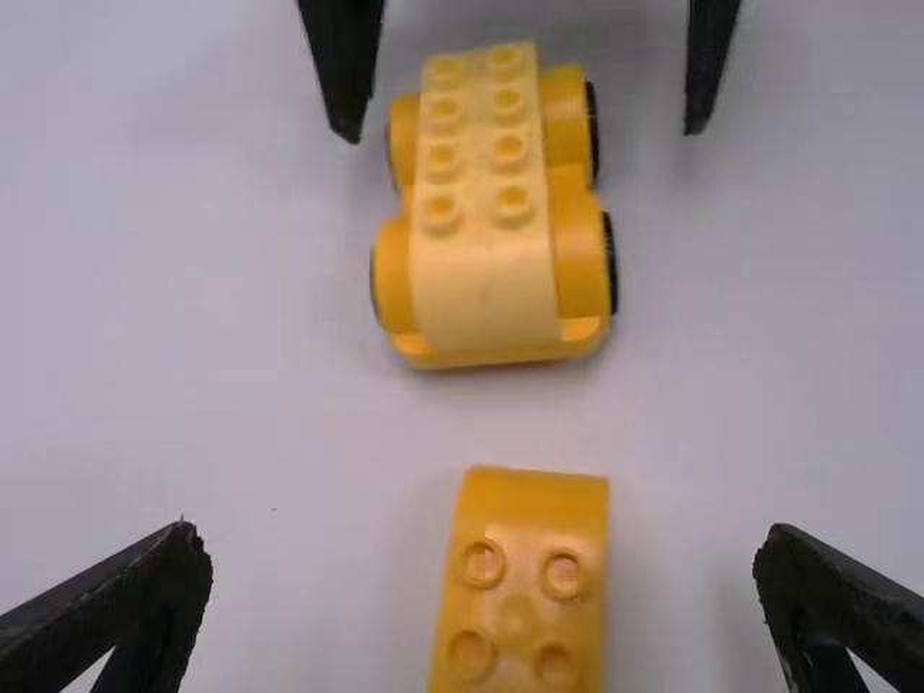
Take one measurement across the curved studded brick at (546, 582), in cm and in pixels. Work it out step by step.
Physical size ≈ 3.1 cm
Edge pixels: (443, 579), (603, 584)
Apparent size = √((603 − 443)² + (584 − 579)²) = 160 px
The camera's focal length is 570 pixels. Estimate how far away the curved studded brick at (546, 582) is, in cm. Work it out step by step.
Distance from the camera = focal length × physical size ÷ apparent size = 570 × 3.1 ÷ 160 = 11.0 cm
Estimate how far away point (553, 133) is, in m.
0.146
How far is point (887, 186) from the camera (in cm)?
15.5
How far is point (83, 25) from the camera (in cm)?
28.0
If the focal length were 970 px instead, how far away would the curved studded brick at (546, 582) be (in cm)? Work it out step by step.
Distance from the camera = focal length × physical size ÷ apparent size = 970 × 3.1 ÷ 160 = 18.8 cm
